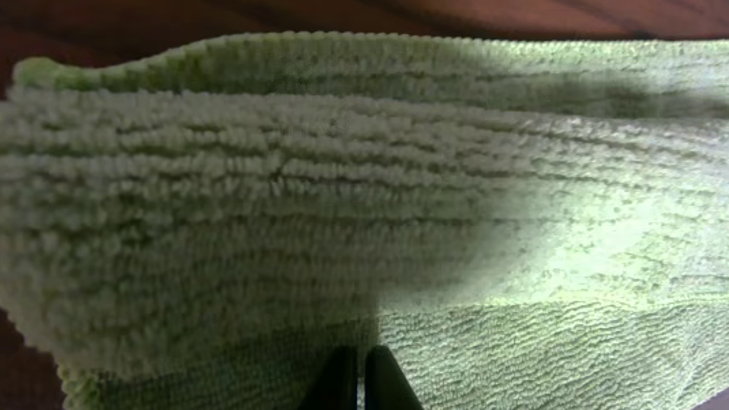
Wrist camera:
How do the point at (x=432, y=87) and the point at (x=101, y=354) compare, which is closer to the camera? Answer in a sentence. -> The point at (x=101, y=354) is in front.
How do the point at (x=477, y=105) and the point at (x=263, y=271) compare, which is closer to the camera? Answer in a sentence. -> The point at (x=263, y=271) is in front.
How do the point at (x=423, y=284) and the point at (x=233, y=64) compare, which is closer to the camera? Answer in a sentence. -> The point at (x=233, y=64) is in front.
